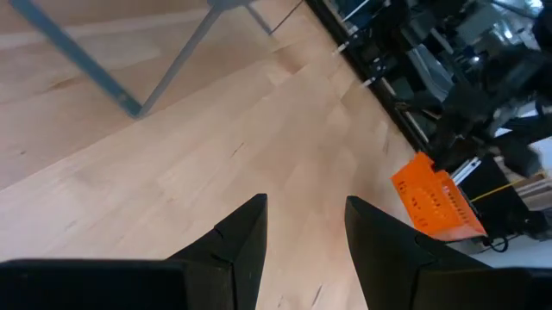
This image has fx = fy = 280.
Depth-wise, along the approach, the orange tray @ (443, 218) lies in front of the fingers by 10 in.
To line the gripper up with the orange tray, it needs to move 9 in to the right.
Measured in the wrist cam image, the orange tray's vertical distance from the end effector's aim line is 7 in down.
